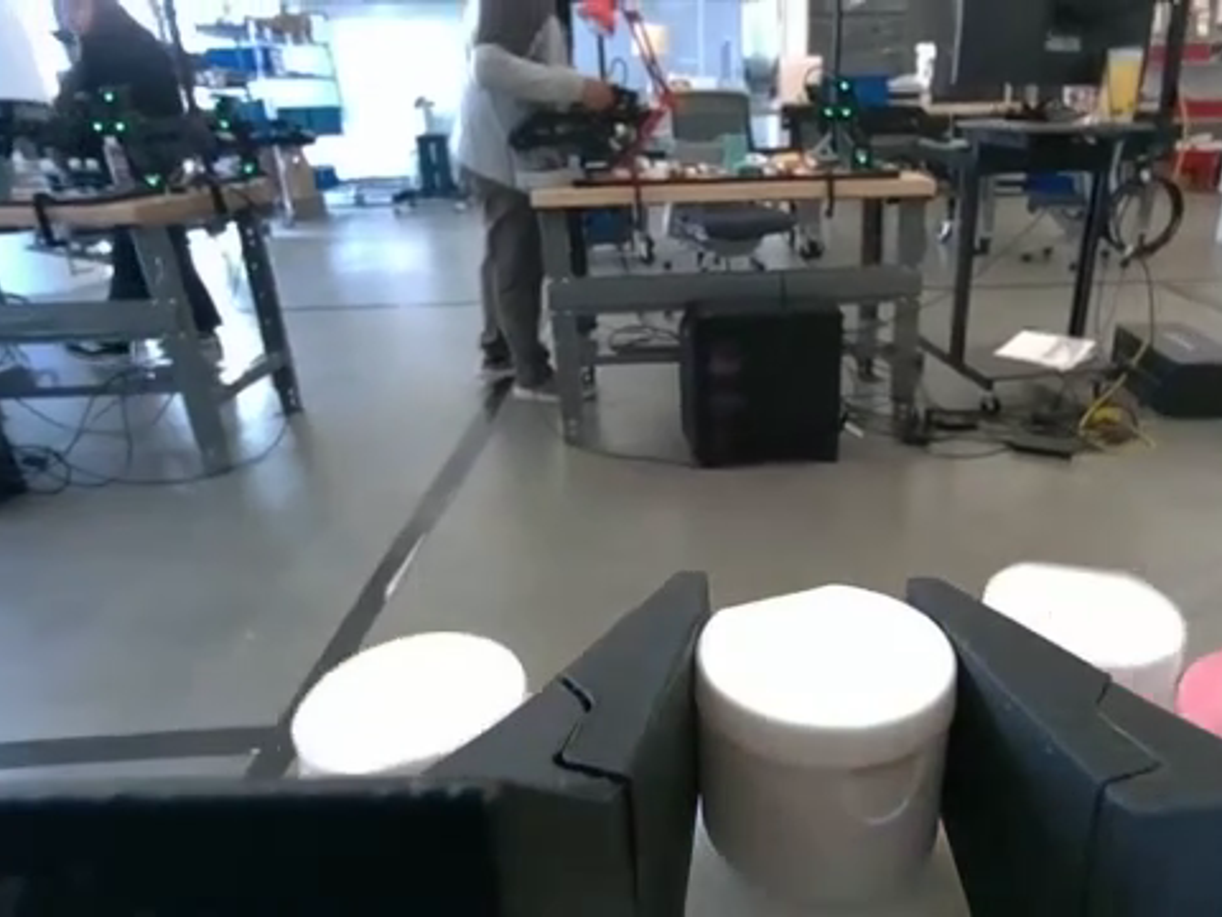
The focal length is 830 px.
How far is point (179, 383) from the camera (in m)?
2.540
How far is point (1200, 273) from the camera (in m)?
4.687
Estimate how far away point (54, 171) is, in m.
2.500
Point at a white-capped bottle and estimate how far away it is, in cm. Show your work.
Location: (826, 714)
Edge pixels: (701, 743), (945, 743)
Size in the image = 945 - 701 = 244 px
True size ~ 2.4 cm
Distance = focal length * true size / size in the image = 830 * 2.4 / 244 = 8.2 cm
